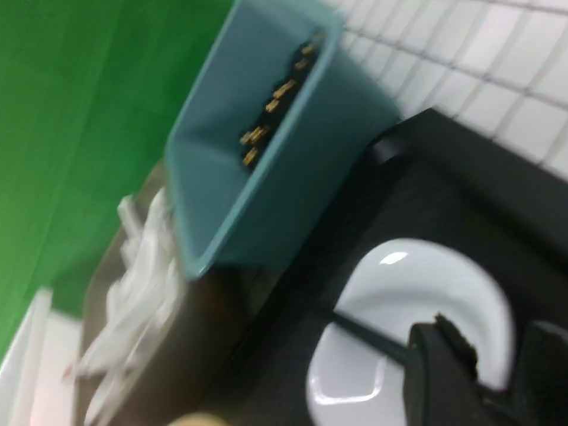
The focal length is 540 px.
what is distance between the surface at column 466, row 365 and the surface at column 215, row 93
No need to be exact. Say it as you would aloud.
Sixteen inches
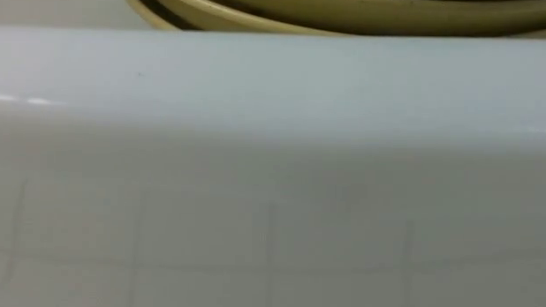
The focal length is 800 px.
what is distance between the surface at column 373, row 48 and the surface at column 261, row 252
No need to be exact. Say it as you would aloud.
Two inches
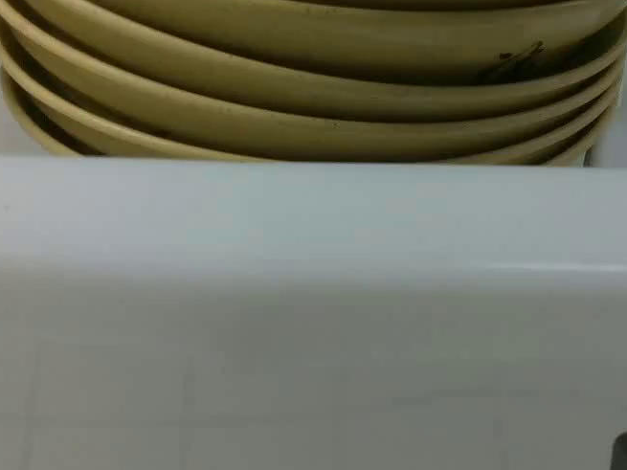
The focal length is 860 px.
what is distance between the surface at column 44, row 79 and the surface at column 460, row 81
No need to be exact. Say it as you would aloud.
Four inches
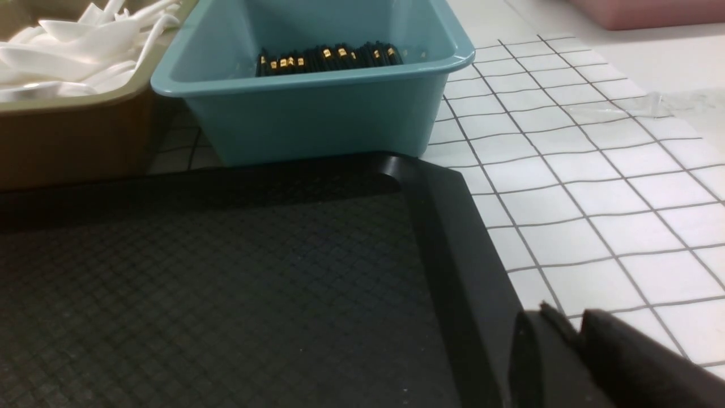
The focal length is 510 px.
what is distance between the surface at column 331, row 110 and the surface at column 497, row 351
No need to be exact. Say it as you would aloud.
Seven inches
